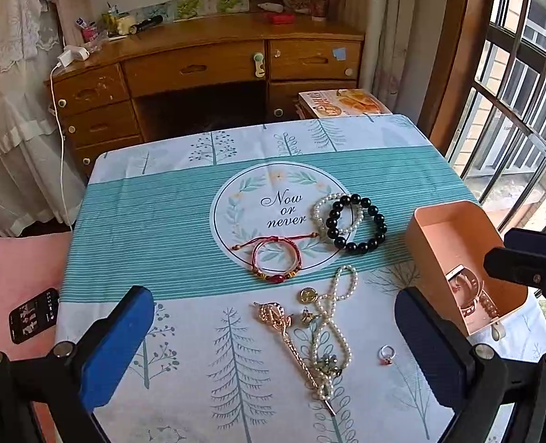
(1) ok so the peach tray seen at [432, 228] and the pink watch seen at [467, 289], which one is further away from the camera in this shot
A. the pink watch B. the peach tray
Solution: B
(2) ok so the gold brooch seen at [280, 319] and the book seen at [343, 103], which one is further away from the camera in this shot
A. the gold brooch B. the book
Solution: B
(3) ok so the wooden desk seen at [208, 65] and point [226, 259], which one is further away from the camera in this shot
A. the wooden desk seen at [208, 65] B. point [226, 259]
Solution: A
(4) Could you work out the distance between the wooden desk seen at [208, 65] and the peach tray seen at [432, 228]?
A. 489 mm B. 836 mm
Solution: B
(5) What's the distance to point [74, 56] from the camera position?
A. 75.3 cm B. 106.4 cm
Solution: A
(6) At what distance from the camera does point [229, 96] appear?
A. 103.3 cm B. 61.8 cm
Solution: A
